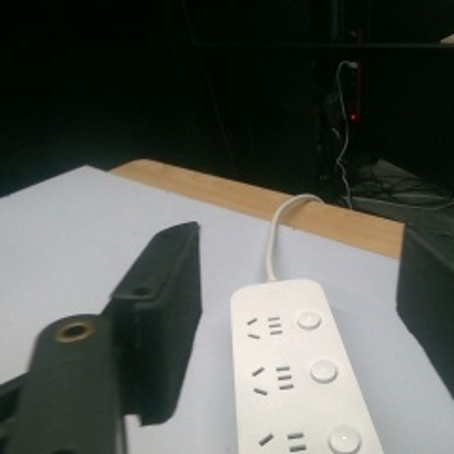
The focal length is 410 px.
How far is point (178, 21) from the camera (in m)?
1.429
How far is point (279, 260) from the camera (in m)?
0.388
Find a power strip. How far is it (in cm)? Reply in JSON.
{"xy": [303, 411], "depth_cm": 21.0}
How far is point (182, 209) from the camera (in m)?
0.498
